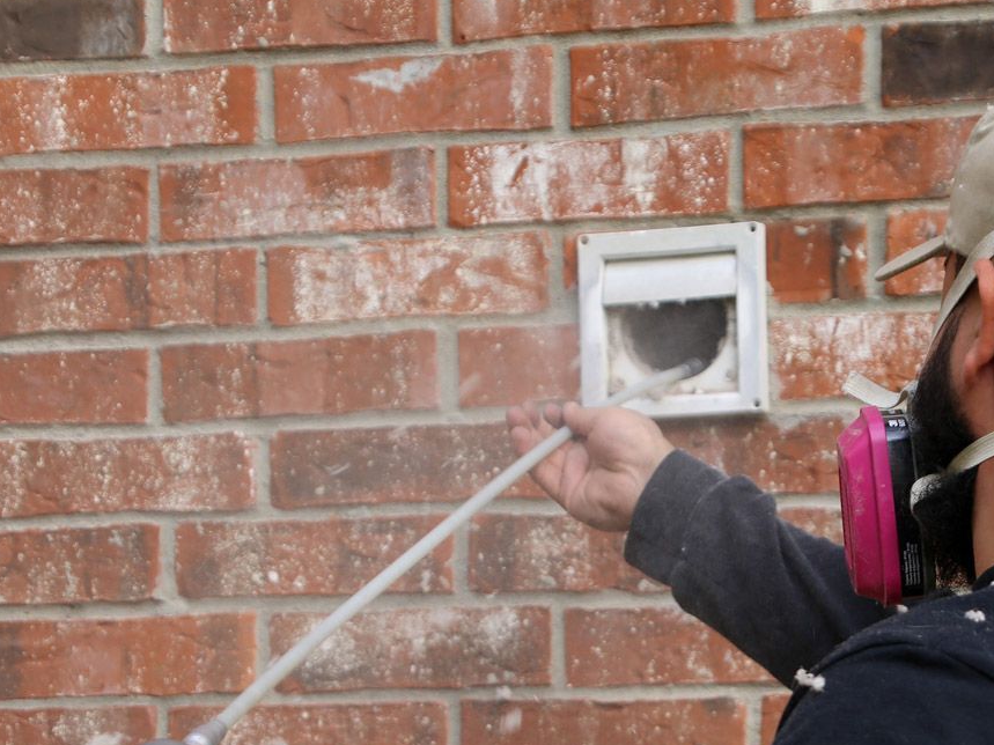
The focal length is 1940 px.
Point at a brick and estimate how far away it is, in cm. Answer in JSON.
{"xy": [603, 737], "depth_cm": 131.8}
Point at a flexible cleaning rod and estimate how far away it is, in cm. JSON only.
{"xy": [402, 566], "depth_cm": 123.0}
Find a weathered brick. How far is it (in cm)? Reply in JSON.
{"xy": [716, 75], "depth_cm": 131.1}
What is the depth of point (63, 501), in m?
1.36
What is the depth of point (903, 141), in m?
1.30
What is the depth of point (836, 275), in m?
1.31
